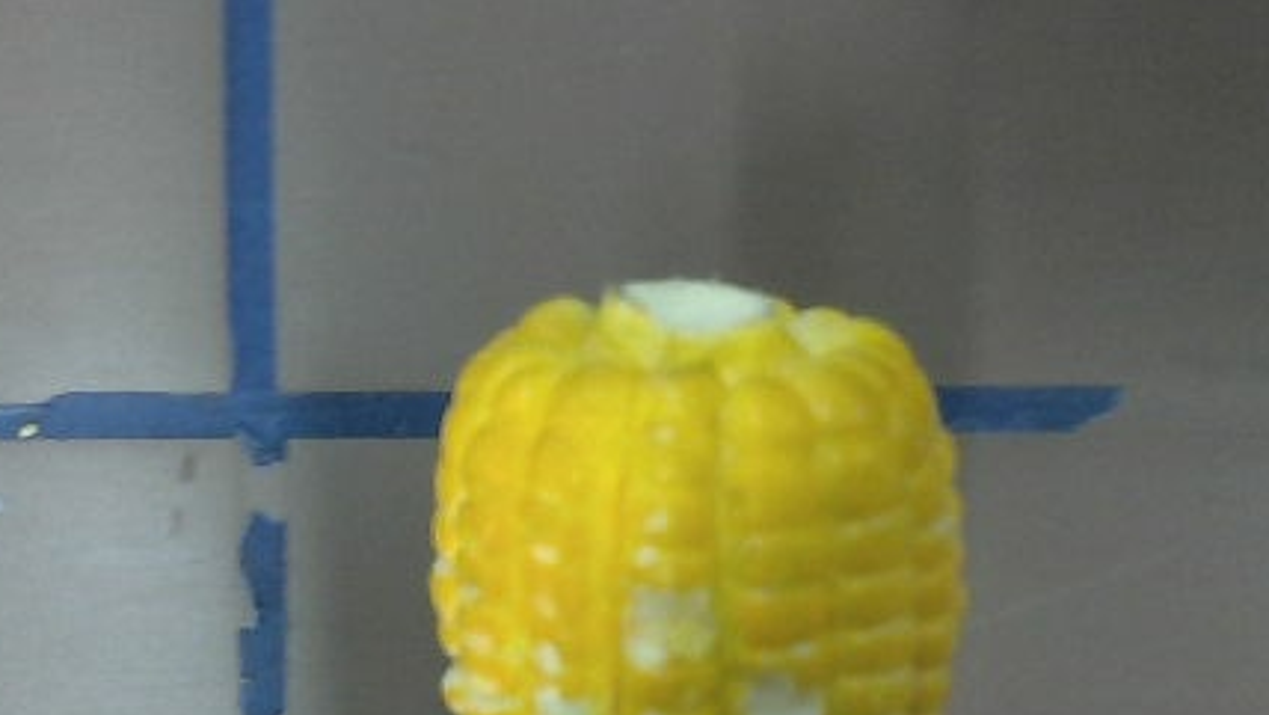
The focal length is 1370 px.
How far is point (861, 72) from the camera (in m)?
0.30
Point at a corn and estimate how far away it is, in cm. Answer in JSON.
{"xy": [701, 514], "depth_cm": 11.9}
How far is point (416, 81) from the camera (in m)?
0.30
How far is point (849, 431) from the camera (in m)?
0.12
